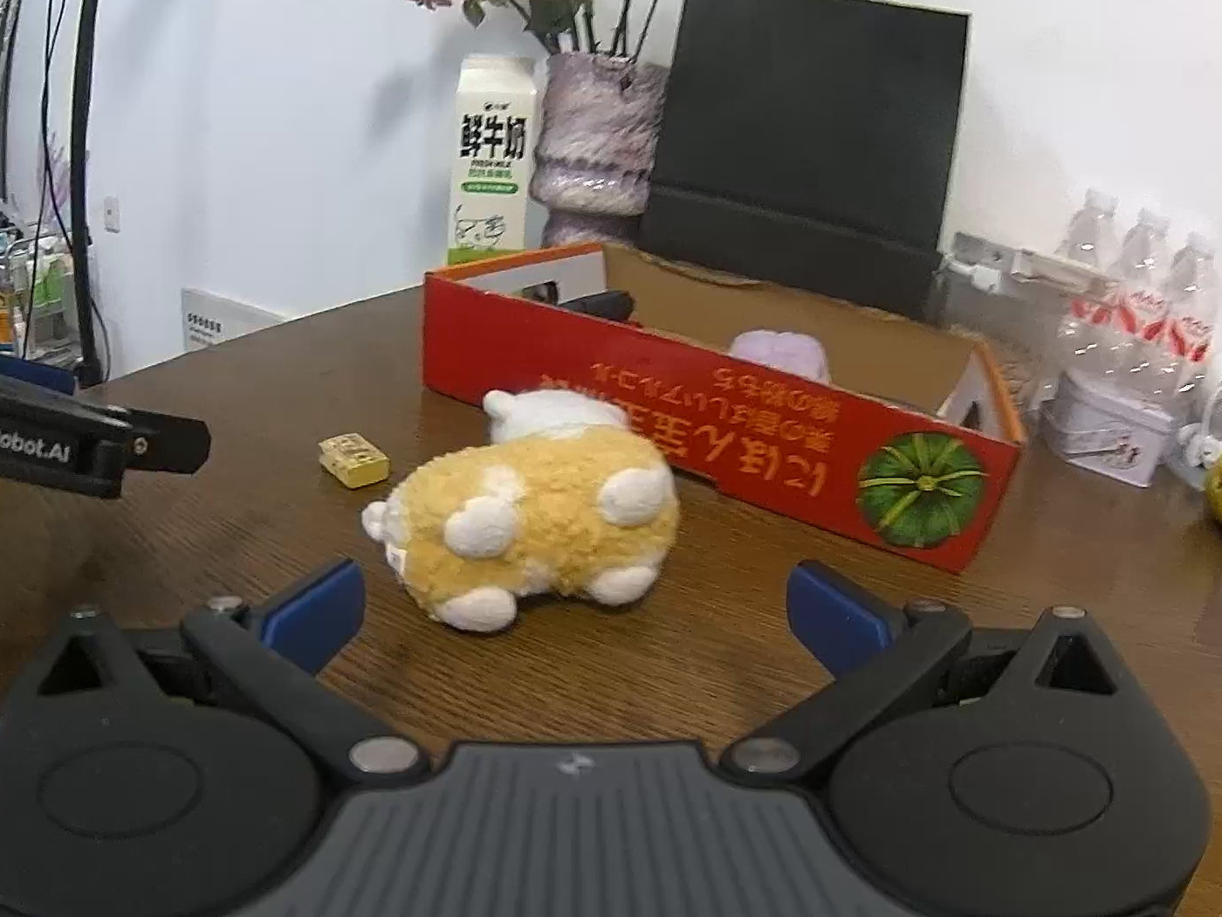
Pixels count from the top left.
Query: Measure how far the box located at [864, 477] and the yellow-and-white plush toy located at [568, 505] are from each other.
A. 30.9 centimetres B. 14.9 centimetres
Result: B. 14.9 centimetres
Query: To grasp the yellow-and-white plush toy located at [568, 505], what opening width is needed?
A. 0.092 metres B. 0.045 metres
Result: A. 0.092 metres
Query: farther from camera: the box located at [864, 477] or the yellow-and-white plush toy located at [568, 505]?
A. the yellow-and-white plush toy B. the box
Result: B. the box
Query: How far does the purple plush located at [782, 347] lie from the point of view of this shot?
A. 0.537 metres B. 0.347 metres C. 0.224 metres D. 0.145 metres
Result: B. 0.347 metres
